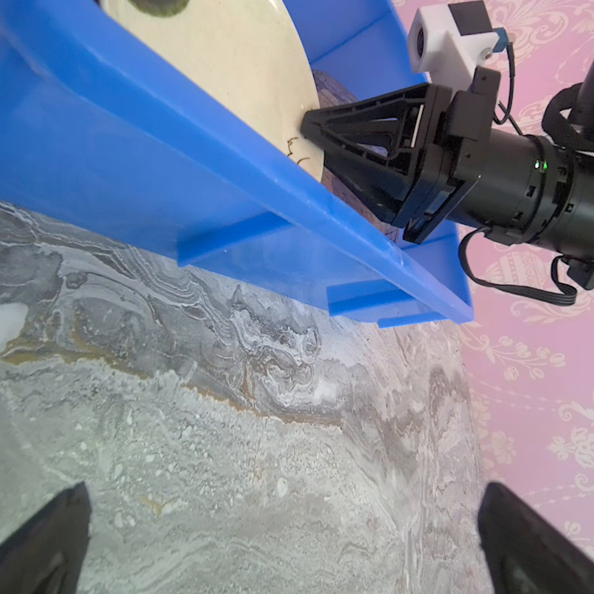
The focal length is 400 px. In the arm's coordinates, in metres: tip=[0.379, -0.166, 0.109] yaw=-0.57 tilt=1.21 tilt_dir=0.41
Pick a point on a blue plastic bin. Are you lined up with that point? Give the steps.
Blue plastic bin: pixel (75, 126)
Going straight down, the gripper lands at: (67, 493)
Offset right in the picture: about -0.054 m
Offset up in the picture: about 0.082 m
Picture right, in the arm's axes = (cos(yaw), sin(yaw)) = (cos(-0.57), sin(-0.57)) = (0.842, -0.540)
Picture up, in the arm's axes = (-sin(yaw), cos(yaw)) = (0.540, 0.842)
Move = offset right * picture right + offset up * picture up = -0.054 * (0.842, -0.540) + 0.082 * (0.540, 0.842) = (-0.001, 0.098) m
Goal = tip + move = (0.379, -0.166) + (-0.001, 0.098) = (0.378, -0.068) m
Length of the move = sqrt((-0.001)^2 + 0.098^2) = 0.098 m
Lined up (within 0.02 m)? 0.098 >= 0.02, so no
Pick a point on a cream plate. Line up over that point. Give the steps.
Cream plate: pixel (207, 12)
Going straight down, the gripper lands at: (67, 493)
Offset right in the picture: about 0.003 m
Offset up in the picture: about 0.212 m
Picture right, in the arm's axes = (cos(yaw), sin(yaw)) = (cos(-0.57), sin(-0.57)) = (0.842, -0.540)
Picture up, in the arm's axes = (-sin(yaw), cos(yaw)) = (0.540, 0.842)
Move = offset right * picture right + offset up * picture up = 0.003 * (0.842, -0.540) + 0.212 * (0.540, 0.842) = (0.117, 0.177) m
Goal = tip + move = (0.379, -0.166) + (0.117, 0.177) = (0.496, 0.011) m
Length of the move = sqrt(0.117^2 + 0.177^2) = 0.212 m
Lined up to begin with (within 0.02 m)? 0.212 >= 0.02, so no
